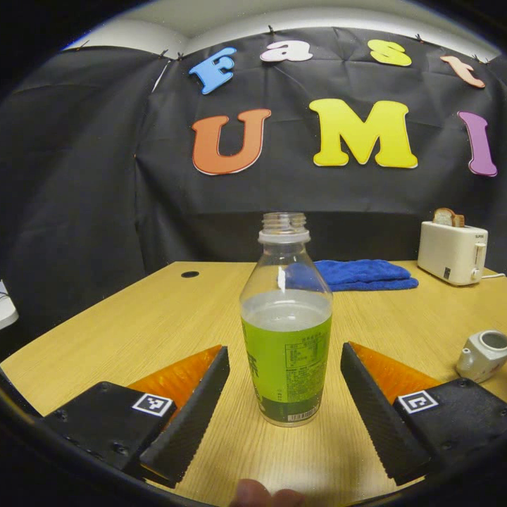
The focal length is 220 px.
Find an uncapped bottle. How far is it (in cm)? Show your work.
Pixel: (287, 317)
Opposite edges: (242, 322), (332, 315)
Apparent size = sqrt((332 - 242)^2 + (322 - 315)^2) = 90 px
Real size ≈ 5.3 cm
Depth = focal length * real size / apparent size = 220 * 5.3 / 90 = 13.0 cm
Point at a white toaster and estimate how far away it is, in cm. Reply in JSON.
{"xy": [451, 252], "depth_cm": 41.9}
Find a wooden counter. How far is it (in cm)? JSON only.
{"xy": [148, 317], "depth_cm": 35.6}
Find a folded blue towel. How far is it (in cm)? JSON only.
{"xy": [356, 273], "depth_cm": 49.3}
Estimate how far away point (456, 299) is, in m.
0.354
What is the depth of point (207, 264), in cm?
72.7
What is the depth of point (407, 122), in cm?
51.6
